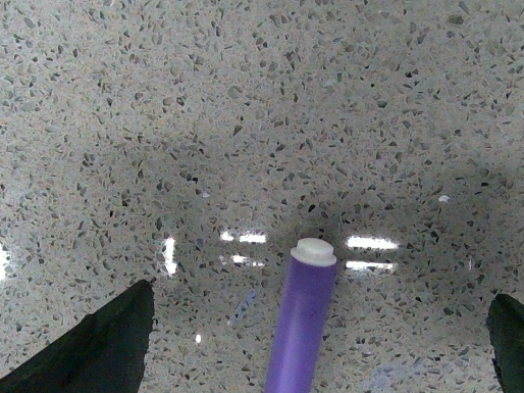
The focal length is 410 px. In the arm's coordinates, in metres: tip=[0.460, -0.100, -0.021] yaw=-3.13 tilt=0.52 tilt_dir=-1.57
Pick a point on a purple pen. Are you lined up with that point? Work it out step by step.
Purple pen: pixel (298, 346)
Going straight down, the gripper lands at: (309, 279)
Offset right in the picture: about -0.003 m
Offset up in the picture: about -0.021 m
Picture right, in the arm's axes = (cos(yaw), sin(yaw)) = (cos(-3.13), sin(-3.13)) = (-1.000, -0.012)
Picture up, in the arm's axes = (-sin(yaw), cos(yaw)) = (0.012, -1.000)
Move = offset right * picture right + offset up * picture up = -0.003 * (-1.000, -0.012) + (-0.021) * (0.012, -1.000) = (0.003, 0.021) m
Target = tip + move = (0.460, -0.100) + (0.003, 0.021) = (0.463, -0.079) m
Length of the move = sqrt(0.003^2 + 0.021^2) = 0.021 m
Lined up (within 0.02 m)? 0.021 >= 0.02, so no
